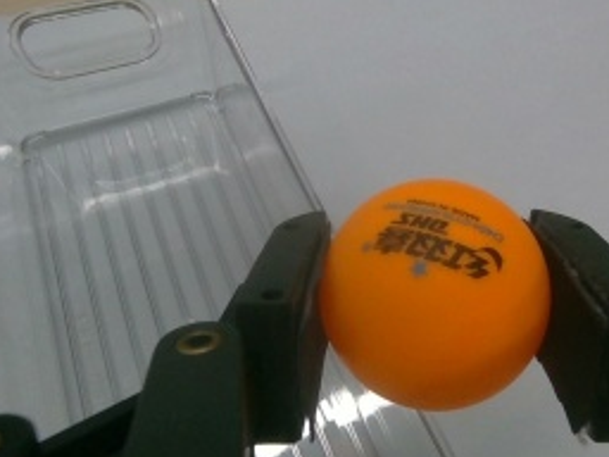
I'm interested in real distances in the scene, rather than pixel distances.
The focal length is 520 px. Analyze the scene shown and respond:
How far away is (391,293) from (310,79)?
22.7cm

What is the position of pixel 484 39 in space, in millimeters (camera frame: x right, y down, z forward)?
(108, -114, 296)

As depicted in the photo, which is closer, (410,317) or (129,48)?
(410,317)

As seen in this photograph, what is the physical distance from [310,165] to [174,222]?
0.066 m

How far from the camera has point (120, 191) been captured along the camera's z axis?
0.243m

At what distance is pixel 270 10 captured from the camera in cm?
30.9

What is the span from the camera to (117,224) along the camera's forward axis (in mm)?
233

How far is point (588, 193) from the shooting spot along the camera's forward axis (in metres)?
0.235

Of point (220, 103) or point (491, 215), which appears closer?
point (491, 215)

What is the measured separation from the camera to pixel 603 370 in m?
0.059

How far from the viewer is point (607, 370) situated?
5.8cm

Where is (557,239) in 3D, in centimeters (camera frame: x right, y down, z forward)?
(3.7, 0.2, 7.1)

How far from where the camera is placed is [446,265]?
0.067 m

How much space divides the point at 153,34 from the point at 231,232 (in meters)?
0.097

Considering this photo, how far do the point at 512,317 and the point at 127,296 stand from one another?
0.587 ft

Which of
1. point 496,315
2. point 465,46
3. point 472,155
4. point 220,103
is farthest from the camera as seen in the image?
point 465,46

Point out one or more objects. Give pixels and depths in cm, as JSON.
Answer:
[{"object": "tray", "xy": [53, 222], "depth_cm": 23.5}, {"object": "held ball", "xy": [434, 293], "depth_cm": 6.6}]

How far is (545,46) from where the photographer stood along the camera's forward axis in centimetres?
29.4
